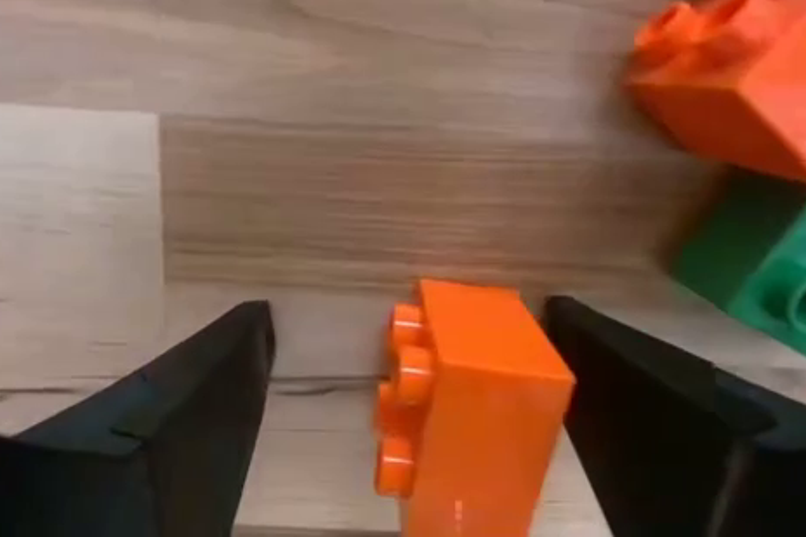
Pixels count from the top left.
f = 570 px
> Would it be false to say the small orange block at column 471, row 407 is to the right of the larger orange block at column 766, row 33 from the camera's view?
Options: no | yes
yes
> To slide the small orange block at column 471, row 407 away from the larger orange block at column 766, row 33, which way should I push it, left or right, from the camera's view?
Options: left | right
left
